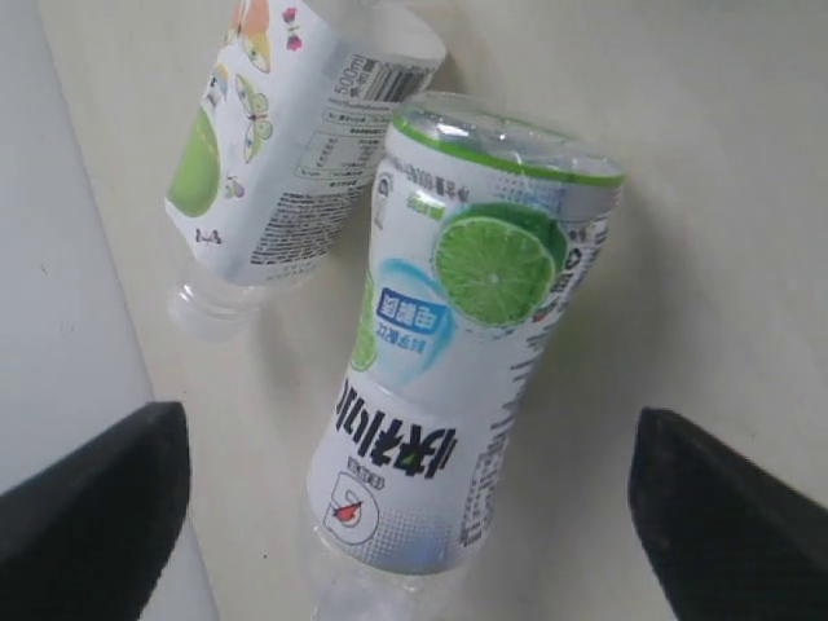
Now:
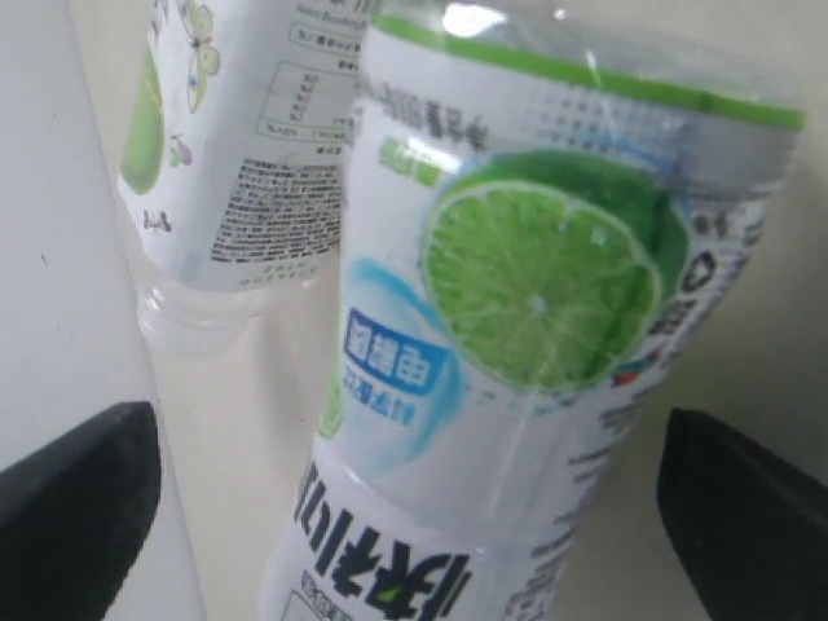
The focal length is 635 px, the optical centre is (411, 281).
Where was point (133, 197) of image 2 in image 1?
[184, 218]
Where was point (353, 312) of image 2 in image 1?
[385, 290]
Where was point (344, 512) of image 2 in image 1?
[378, 413]
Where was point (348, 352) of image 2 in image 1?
[381, 314]
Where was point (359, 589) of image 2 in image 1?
[388, 459]
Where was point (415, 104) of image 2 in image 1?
[429, 177]
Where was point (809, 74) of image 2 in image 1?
[633, 146]
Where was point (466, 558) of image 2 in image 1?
[454, 430]
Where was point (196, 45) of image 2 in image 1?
[252, 118]
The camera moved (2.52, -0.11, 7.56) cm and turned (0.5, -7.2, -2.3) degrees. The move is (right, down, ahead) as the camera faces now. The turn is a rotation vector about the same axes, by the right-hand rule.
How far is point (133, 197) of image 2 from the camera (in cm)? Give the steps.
Same point in image 1: (184, 218)
Lens distortion: small
Without the rotation = (184, 218) rotated by (-0.5, 7.2, 2.3) degrees = (273, 219)
Parallax in x = 273 - 133 = 140 px
Pixels from centre = 273 - 411 = -138 px
Depth = (focal length * move right - pixels from centre * move ahead) / parallax = (635 * 2.52 - (-138) * 7.56) / 140 = (1600.2 - (-1043.28)) / 140 = 2643.48 / 140 = 18.9 cm
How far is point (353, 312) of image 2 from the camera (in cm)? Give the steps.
Same point in image 1: (385, 290)
Lens distortion: small
Without the rotation = (385, 290) rotated by (-0.5, 7.2, 2.3) degrees = (464, 296)
Parallax in x = 464 - 353 = 111 px
Pixels from centre = 464 - 411 = 53 px
Depth = (focal length * move right - pixels from centre * move ahead) / parallax = (635 * 2.52 - 53 * 7.56) / 111 = (1600.2 - 400.68) / 111 = 1199.52 / 111 = 10.8 cm
